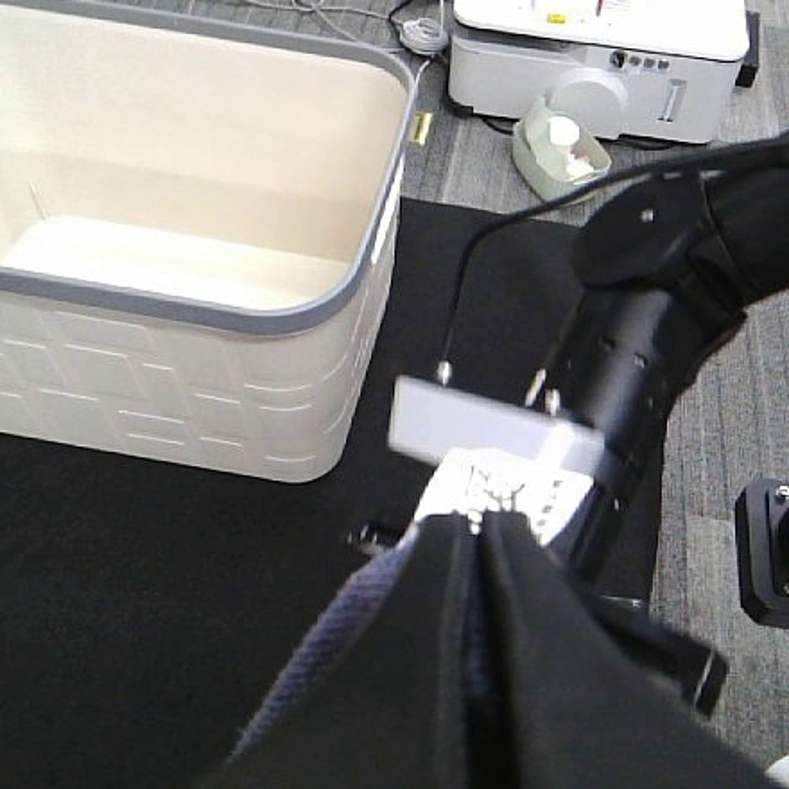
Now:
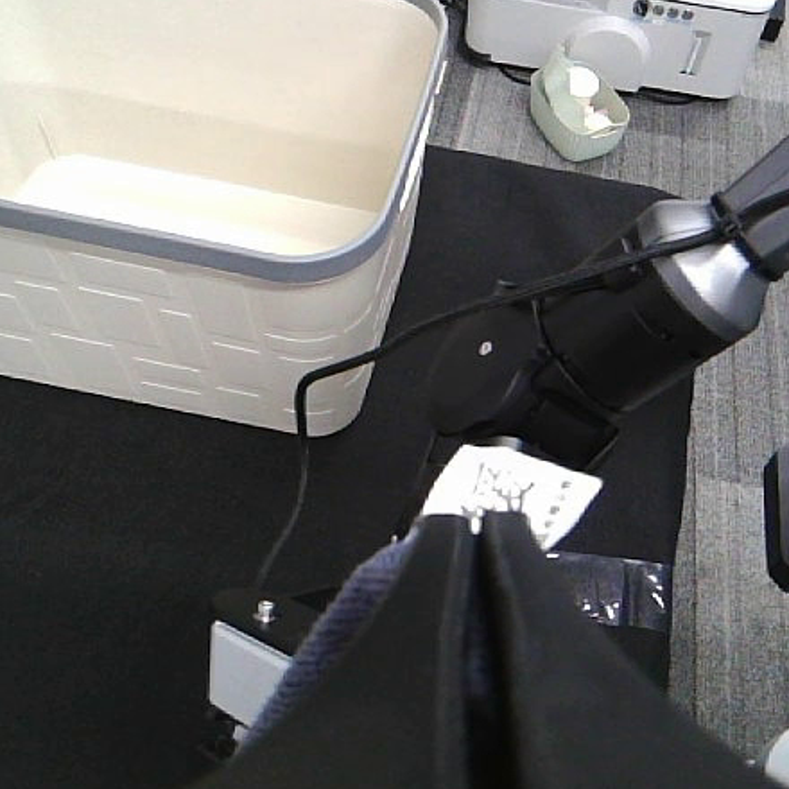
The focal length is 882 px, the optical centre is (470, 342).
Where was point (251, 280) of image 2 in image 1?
[229, 334]
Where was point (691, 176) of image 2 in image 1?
hidden
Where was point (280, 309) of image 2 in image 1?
[258, 360]
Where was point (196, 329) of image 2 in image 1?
[178, 381]
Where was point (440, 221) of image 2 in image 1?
[418, 271]
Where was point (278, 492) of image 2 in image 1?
[262, 538]
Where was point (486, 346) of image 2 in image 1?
moved
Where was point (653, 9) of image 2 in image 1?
[630, 60]
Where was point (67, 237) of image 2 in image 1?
[52, 297]
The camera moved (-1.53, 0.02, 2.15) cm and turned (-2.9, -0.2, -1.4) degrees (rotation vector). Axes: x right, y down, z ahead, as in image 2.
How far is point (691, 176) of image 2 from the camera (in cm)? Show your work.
Match in image 1: hidden, so can't triangulate
Estimated depth ≈ 184.5 cm
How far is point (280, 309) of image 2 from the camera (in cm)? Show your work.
Match in image 1: (258, 360)
Lens distortion: small
With the camera's turn undone = (258, 360) rotated by (2.9, 0.2, 1.4) degrees = (261, 310)
Disparity in x = 261 − 280 = -19 px
Pixels from centre = 261 − 470 = -209 px
Depth = (focal length × move right − pixels from centre × move ahead) / disparity = (882 × (-1.53) − (-209) × 2.15) / (-19) = (-1349.46 − (-449.35)) / (-19) = -900.11 / (-19) = 47.4 cm
